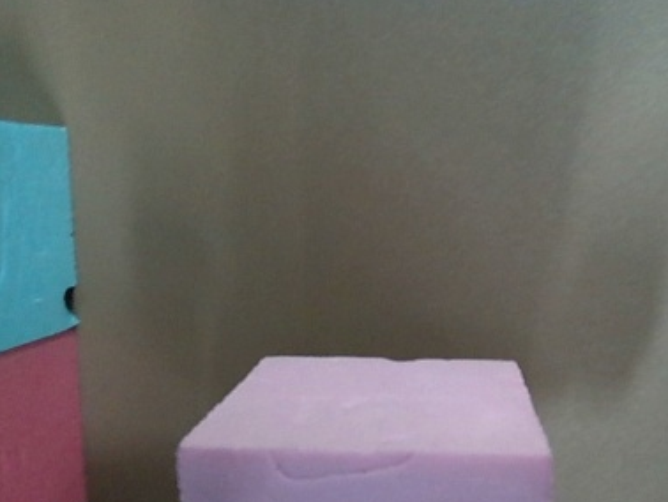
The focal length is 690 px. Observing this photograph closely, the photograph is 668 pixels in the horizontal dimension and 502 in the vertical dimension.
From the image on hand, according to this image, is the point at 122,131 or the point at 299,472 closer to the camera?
the point at 299,472

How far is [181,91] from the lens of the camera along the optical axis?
0.199 meters

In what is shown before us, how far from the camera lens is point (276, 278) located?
19.8 cm

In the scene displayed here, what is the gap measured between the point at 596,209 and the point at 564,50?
4.1 centimetres

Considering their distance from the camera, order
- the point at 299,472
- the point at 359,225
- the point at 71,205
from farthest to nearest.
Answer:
the point at 71,205, the point at 359,225, the point at 299,472

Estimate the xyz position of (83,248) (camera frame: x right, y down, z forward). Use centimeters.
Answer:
(-7.3, 0.0, 21.4)

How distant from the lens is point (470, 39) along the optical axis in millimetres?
176

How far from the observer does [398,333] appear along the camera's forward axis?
0.624 ft

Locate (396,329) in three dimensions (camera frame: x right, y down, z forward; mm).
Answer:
(18, 22, 190)

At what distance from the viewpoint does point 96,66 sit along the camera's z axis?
0.673 feet

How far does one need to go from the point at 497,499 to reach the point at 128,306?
14.0 centimetres

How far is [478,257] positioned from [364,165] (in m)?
0.039

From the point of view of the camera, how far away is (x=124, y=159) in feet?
0.677

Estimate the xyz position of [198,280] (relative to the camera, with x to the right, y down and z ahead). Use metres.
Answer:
(-0.038, 0.009, 0.205)

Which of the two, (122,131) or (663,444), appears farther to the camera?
(122,131)

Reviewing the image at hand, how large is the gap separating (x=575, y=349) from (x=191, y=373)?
0.112 m

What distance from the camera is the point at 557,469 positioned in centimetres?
18.2

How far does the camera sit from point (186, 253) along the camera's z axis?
20.5cm

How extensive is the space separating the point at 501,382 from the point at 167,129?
119 mm

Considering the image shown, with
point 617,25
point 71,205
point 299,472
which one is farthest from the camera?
point 71,205

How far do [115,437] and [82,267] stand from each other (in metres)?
0.053

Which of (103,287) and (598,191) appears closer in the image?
(598,191)

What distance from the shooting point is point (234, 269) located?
20.1 centimetres
